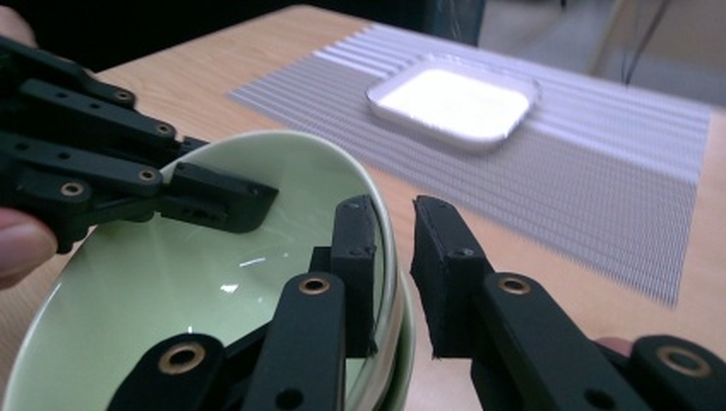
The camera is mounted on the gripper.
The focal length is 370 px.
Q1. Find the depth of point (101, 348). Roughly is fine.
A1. 12 centimeters.

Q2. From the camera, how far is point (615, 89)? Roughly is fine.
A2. 43 centimeters.

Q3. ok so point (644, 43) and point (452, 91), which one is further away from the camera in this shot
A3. Point (644, 43).

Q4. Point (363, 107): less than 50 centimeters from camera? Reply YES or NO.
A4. YES.

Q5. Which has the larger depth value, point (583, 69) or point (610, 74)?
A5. Point (583, 69).

